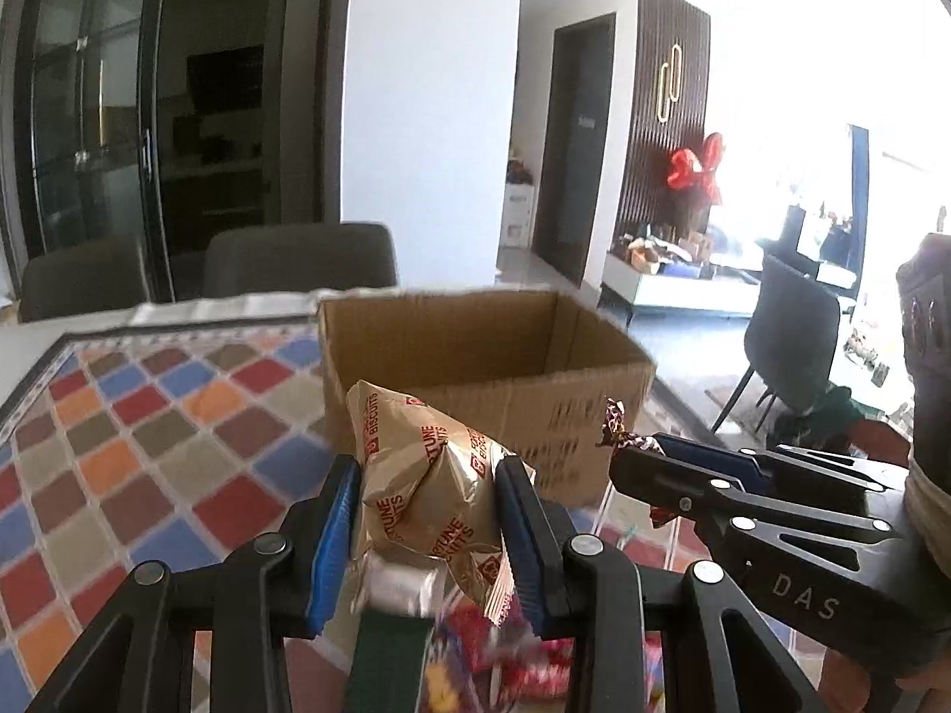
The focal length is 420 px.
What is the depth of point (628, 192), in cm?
228.0
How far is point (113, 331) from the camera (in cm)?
57.2
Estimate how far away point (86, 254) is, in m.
0.68
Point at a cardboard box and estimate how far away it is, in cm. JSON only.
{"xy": [524, 366], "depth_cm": 41.8}
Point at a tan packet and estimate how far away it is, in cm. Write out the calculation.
Position in the image: (426, 498)
Edges: (360, 505), (494, 499)
Apparent span = sqrt((494 - 360)**2 + (505 - 499)**2) = 134 px
Actual span ~ 3.6 cm
Depth = focal length * actual span / apparent span = 420 * 3.6 / 134 = 11.3 cm
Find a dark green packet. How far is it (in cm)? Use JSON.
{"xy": [392, 645], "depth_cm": 22.0}
